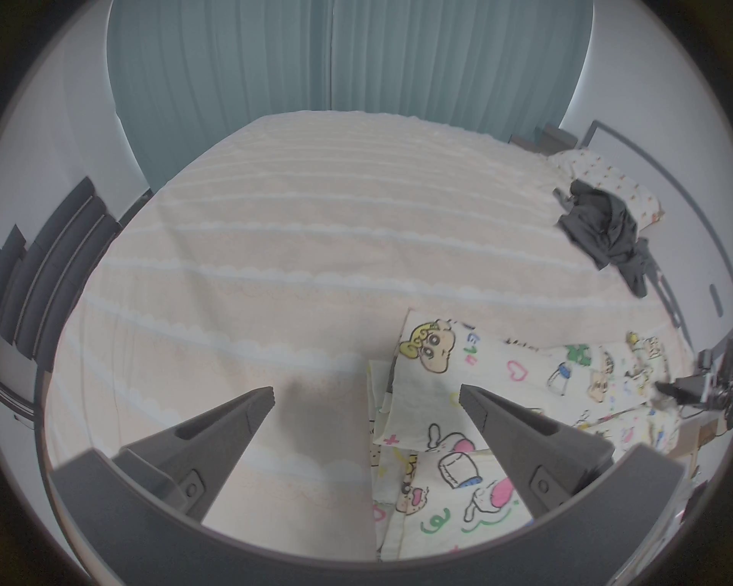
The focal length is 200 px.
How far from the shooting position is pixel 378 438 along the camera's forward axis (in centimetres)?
9.5

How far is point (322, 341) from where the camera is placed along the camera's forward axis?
0.507ft

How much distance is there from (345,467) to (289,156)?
0.52 meters

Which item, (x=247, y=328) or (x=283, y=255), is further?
(x=283, y=255)

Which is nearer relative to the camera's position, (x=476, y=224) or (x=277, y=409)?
(x=277, y=409)

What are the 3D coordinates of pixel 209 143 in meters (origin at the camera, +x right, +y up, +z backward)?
(-1.114, 1.075, -0.967)

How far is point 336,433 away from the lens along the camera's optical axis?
0.12 meters

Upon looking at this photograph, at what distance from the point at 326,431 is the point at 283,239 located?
20.0 cm

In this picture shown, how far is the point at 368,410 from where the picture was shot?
128 millimetres

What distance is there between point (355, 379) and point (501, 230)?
297mm

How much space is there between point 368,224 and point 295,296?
0.13 meters

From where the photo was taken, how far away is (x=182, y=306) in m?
0.16

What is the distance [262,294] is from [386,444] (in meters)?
0.16

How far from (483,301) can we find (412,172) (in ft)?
0.96

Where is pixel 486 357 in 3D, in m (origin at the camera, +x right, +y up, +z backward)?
(0.101, -0.053, -0.145)

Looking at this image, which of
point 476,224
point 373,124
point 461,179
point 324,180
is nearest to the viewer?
point 476,224

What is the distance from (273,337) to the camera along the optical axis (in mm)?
153

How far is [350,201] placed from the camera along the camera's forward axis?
26.8cm

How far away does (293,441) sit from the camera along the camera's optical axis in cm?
11.1

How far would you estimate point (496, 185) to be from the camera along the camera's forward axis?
0.36 m

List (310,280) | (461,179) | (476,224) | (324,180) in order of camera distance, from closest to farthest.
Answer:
(310,280), (476,224), (324,180), (461,179)

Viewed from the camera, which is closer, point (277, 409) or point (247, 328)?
point (277, 409)

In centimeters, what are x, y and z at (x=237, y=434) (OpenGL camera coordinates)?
(-4.8, -5.3, -5.7)
